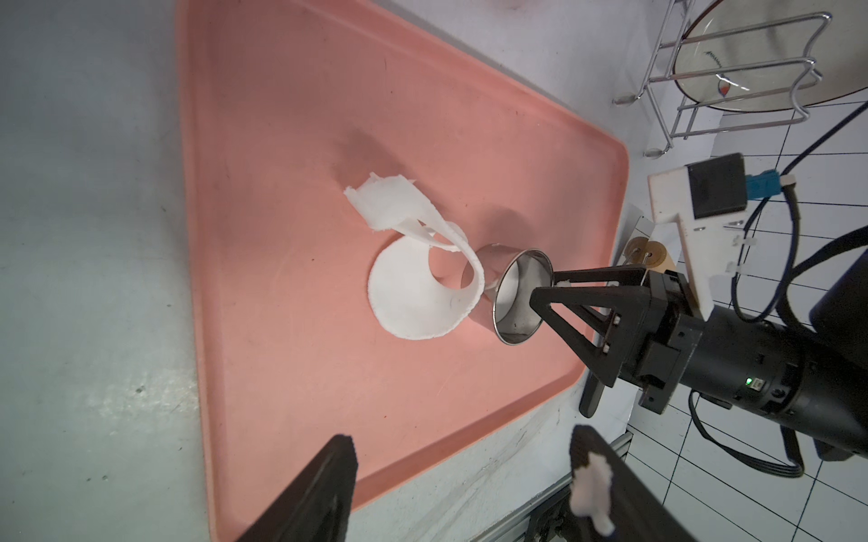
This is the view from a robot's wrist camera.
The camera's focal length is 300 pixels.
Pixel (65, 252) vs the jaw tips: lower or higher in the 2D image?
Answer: higher
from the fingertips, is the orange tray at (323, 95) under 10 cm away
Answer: no
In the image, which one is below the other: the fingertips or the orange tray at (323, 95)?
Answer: the fingertips
